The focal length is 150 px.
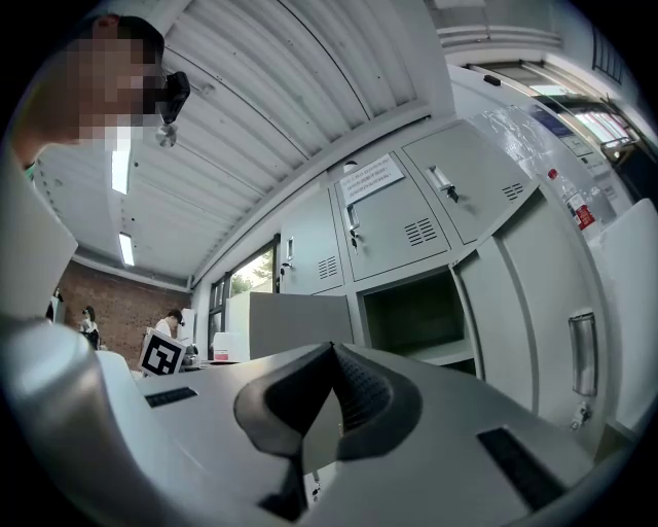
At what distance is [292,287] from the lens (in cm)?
56.8

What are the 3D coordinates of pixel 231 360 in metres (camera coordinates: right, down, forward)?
(-1.003, 0.939, 1.256)

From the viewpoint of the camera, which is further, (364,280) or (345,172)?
(345,172)

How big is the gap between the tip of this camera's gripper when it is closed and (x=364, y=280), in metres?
0.324

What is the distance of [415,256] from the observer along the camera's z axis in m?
0.355

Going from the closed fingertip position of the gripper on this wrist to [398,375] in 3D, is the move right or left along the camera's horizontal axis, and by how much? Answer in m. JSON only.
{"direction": "right", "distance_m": 0.038}

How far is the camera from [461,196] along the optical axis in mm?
317

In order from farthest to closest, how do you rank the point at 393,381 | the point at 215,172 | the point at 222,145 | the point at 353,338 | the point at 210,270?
1. the point at 210,270
2. the point at 215,172
3. the point at 222,145
4. the point at 353,338
5. the point at 393,381

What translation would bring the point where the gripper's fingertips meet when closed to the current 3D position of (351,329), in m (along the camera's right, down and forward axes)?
(0.057, 0.116, 0.291)

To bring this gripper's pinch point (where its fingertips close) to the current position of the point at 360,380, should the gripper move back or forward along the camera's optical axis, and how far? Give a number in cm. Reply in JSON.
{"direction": "back", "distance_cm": 3.1}

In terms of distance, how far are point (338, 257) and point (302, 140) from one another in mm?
1474

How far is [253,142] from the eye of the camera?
1.176 m

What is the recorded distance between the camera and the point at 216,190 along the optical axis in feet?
5.073

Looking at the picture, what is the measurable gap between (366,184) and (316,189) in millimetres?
1143

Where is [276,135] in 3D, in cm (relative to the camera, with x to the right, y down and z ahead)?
(-53.2, -124.3, 116.6)

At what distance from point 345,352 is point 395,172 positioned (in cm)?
54.5

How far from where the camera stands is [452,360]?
0.247 metres

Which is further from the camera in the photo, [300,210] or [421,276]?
[300,210]

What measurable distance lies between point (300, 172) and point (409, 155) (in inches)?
52.49

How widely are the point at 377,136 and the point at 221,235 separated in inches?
104.02

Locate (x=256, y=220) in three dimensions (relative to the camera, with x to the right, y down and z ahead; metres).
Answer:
(-1.003, -0.608, 1.895)

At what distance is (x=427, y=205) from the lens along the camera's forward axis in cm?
36.6

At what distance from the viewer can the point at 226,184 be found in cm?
151.6

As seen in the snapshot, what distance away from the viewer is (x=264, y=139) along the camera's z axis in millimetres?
1178

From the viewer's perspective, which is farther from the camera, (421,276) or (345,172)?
(345,172)

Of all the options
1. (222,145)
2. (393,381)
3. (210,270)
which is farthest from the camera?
(210,270)

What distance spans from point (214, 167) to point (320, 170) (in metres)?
1.175
